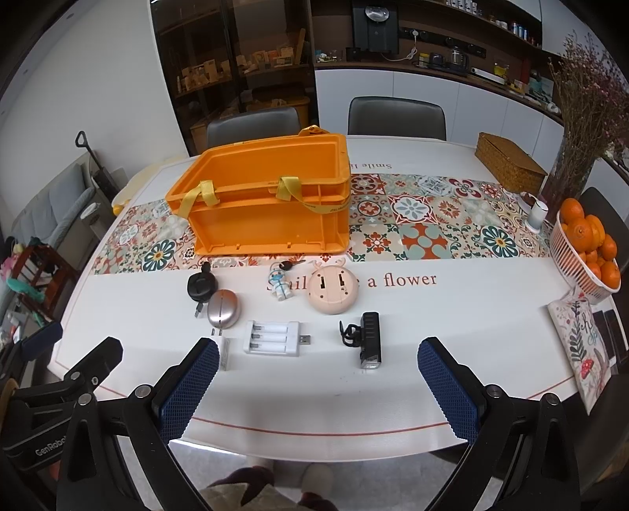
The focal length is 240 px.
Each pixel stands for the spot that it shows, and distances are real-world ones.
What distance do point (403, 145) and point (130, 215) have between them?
3.034ft

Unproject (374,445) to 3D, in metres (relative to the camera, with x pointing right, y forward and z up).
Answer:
(0.066, 0.225, -0.206)

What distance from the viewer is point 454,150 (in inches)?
26.99

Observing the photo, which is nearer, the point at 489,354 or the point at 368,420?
the point at 368,420

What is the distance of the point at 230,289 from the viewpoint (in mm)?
384

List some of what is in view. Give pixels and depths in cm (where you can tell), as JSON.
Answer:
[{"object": "white cup", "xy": [537, 216]}, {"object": "metallic oval case", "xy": [223, 307], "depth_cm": 33.0}, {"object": "small figure keychain", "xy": [281, 284], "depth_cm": 36.0}, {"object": "white plug adapter", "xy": [225, 352], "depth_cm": 31.3}, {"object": "wicker box", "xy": [509, 161], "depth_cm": 47.6}, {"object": "white battery charger", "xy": [273, 337], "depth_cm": 32.2}]

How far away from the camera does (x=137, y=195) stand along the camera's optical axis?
678 mm

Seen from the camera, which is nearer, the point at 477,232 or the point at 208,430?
the point at 208,430

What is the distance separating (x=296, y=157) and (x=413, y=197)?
0.28 metres

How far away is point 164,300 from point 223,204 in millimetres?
213

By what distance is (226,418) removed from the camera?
0.26 meters

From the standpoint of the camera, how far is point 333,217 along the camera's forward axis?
360 millimetres

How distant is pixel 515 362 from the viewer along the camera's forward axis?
257 mm

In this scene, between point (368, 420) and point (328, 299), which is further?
point (328, 299)

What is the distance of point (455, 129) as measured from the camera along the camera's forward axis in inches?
41.96

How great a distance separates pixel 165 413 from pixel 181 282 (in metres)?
0.40

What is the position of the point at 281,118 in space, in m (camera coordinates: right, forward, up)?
(-0.132, 0.745, 0.550)

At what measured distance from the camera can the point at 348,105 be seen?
102.3 cm
